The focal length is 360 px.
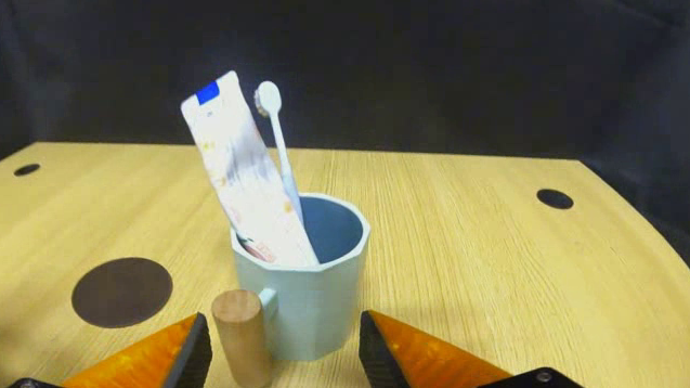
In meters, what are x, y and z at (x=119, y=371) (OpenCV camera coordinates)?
(-0.071, 0.071, 0.085)

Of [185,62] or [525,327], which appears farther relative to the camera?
[185,62]

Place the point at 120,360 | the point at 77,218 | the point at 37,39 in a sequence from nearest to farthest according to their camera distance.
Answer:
the point at 120,360 → the point at 77,218 → the point at 37,39

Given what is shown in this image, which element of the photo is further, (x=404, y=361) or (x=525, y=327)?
(x=525, y=327)

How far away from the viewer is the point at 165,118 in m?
0.471

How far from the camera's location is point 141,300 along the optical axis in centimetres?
20.7

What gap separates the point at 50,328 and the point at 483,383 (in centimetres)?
25.7

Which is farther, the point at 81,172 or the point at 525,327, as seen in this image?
the point at 81,172

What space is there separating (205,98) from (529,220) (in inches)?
13.11

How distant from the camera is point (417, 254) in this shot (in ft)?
0.931

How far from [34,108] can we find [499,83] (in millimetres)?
797

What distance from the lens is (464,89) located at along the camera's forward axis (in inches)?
16.66

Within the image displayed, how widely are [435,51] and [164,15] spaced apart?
0.361 m

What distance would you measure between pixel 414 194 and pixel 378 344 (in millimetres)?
265

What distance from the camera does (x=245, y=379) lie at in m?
0.152

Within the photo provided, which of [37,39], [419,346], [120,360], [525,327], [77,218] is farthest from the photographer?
[37,39]

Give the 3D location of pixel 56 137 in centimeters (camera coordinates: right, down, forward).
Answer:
(-54.2, -11.6, 48.4)

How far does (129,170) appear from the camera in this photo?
0.400 metres

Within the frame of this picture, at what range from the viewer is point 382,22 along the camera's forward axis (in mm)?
370

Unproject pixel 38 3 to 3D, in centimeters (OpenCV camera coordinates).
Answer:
(-47.2, -34.6, 30.4)

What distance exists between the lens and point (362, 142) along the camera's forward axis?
48.4 cm

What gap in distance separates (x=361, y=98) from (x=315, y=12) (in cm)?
13.9

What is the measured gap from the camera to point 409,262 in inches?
10.73
